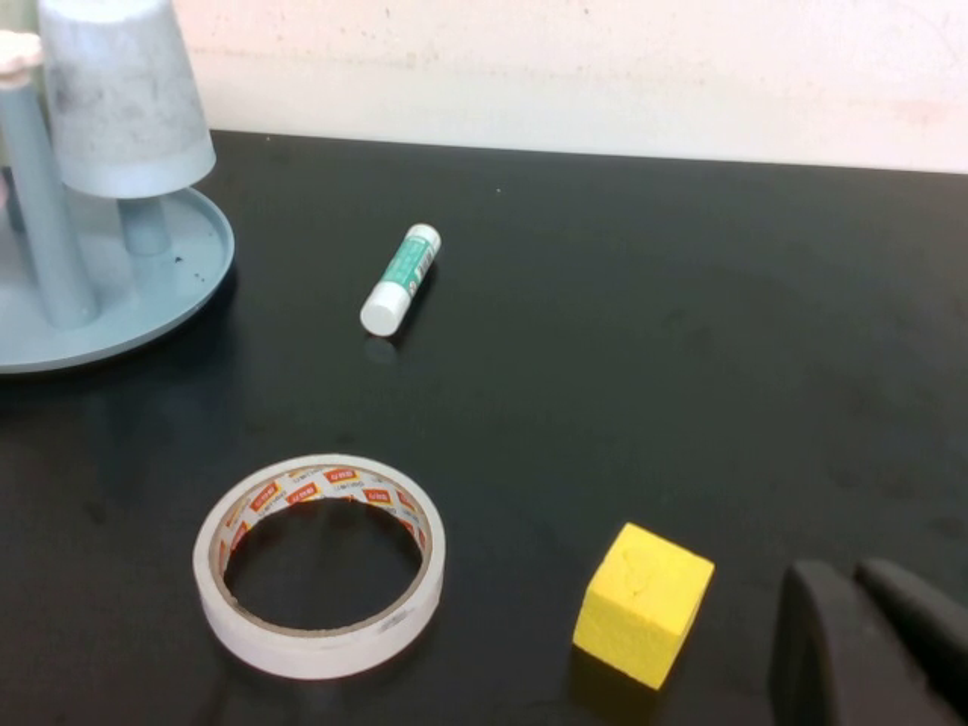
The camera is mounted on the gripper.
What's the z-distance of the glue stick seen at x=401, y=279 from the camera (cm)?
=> About 47.9 cm.
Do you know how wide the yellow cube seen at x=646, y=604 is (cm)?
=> About 3.5 cm.
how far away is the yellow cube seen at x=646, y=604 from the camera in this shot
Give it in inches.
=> About 12.3 in.
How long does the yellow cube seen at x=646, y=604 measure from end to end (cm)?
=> About 5.0 cm.
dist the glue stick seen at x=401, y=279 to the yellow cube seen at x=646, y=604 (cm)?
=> About 23.1 cm.
